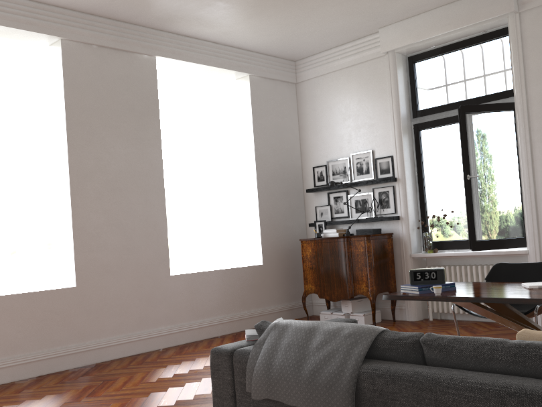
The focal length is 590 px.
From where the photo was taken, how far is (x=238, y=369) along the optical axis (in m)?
3.35

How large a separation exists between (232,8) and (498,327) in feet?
16.2

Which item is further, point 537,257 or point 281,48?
point 281,48

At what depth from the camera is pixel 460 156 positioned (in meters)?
7.83

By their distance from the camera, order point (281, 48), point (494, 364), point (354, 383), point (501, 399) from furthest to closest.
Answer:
point (281, 48) > point (354, 383) > point (494, 364) > point (501, 399)

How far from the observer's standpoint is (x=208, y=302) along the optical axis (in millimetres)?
7814

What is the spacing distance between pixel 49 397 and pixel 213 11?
463cm

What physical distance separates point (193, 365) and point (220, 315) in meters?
1.85

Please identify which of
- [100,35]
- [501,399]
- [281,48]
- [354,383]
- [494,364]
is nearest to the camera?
[501,399]

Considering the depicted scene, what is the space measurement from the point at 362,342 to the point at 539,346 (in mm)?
817

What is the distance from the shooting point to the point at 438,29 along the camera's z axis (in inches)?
298

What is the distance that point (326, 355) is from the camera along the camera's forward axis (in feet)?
9.67

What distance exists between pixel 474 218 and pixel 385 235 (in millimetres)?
1270

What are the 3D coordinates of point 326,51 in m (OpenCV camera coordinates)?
(0.83, -2.26, 8.96)

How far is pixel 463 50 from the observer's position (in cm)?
780

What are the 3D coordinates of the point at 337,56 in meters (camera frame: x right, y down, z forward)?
(0.98, -2.15, 8.80)

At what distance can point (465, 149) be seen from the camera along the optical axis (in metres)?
7.18

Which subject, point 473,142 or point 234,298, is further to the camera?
point 234,298

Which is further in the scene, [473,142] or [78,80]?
[473,142]

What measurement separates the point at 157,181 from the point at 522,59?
4562mm

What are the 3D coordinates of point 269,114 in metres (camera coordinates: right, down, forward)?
(-0.02, -1.34, 8.97)

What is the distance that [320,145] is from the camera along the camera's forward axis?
9.12m

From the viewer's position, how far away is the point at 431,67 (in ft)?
26.7
